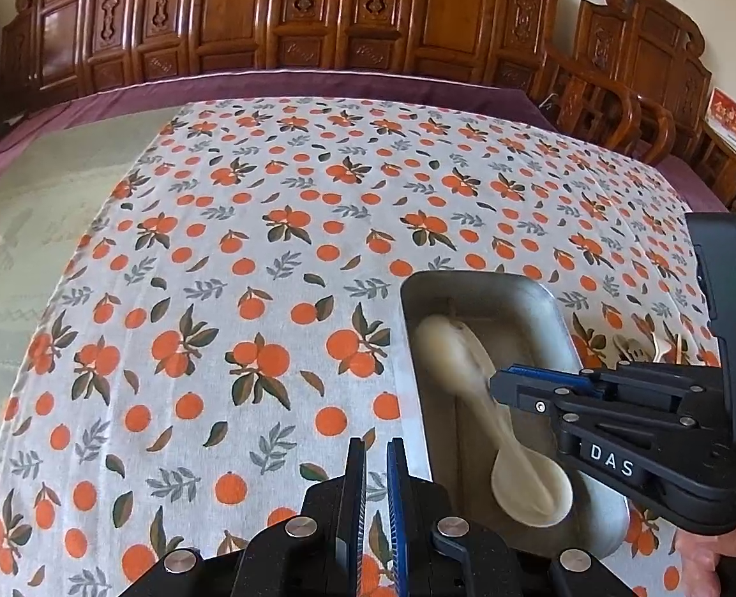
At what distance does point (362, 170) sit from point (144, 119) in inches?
16.93

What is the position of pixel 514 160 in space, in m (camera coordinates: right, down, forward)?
(0.218, -0.215, 0.542)

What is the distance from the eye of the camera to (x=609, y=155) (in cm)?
66.3

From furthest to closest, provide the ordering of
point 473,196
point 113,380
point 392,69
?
point 392,69 → point 473,196 → point 113,380

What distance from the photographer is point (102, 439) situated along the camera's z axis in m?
0.219

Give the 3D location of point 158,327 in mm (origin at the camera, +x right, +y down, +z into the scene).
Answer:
(-170, 19, 286)

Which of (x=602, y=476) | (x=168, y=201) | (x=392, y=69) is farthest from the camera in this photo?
(x=392, y=69)

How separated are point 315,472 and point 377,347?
10.6cm

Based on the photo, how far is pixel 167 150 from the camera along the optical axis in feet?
1.566

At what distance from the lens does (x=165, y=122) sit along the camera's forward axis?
0.546 metres

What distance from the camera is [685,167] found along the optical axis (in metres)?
1.102

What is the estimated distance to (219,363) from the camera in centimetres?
27.1

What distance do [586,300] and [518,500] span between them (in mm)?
237

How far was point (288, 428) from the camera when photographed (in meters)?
0.245

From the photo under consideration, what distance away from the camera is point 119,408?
9.32 inches

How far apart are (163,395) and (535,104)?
1325 millimetres

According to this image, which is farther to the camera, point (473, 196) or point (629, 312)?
point (473, 196)

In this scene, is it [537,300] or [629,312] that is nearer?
[537,300]

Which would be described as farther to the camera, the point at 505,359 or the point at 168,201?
the point at 168,201

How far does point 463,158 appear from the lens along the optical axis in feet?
1.689

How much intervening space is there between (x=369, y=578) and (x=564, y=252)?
0.381 m

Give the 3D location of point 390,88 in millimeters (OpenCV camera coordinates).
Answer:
(58, -599, 998)

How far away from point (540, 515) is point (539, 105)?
1.243 metres
